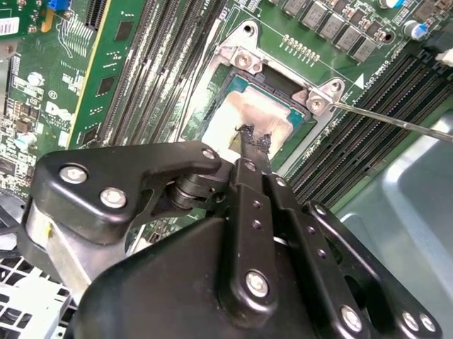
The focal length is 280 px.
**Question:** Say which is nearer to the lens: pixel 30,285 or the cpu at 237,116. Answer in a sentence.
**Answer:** The cpu at 237,116 is nearer.

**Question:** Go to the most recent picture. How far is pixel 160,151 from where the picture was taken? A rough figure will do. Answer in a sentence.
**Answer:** I'd say 99mm.

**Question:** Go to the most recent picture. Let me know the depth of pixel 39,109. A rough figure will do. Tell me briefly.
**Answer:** About 172mm from the camera.

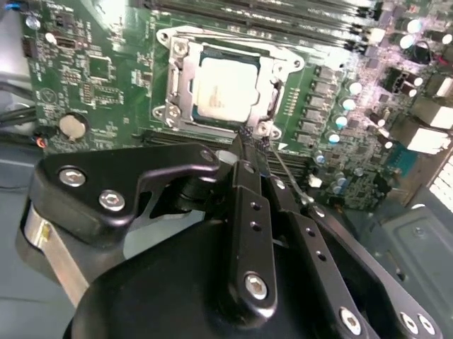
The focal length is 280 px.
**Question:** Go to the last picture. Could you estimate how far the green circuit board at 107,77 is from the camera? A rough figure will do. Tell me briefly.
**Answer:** Roughly 205mm.

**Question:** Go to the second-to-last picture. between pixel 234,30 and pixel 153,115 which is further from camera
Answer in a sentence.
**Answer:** Pixel 153,115 is farther.

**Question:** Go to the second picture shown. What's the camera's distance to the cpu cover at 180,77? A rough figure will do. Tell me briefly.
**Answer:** 199mm, roughly.

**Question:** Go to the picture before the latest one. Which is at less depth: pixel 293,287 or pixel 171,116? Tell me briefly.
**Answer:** pixel 293,287

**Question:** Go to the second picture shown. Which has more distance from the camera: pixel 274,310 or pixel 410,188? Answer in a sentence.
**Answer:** That would be pixel 410,188.

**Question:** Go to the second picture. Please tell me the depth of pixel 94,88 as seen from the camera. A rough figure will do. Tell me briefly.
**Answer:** Roughly 209mm.

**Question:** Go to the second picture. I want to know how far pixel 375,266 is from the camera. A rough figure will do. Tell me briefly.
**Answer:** Approximately 96mm.

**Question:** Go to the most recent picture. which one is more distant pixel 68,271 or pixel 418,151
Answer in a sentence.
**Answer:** Pixel 418,151 sits farther back.

